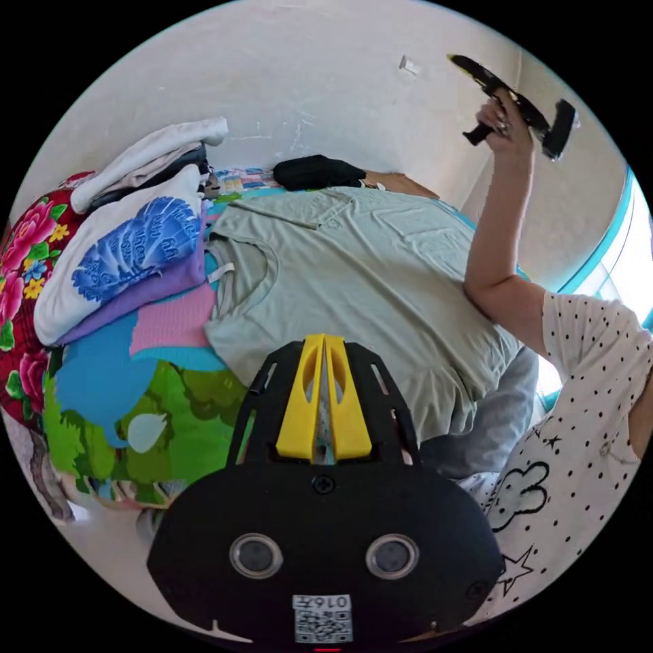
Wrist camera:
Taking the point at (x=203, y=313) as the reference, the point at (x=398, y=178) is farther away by 883 millimeters.
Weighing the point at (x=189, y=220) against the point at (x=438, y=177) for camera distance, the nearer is the point at (x=189, y=220).
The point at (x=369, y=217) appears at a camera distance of 703 millimeters.
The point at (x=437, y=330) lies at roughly 415 millimeters from the camera.
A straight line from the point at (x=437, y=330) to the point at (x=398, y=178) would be 1584 millimeters long.
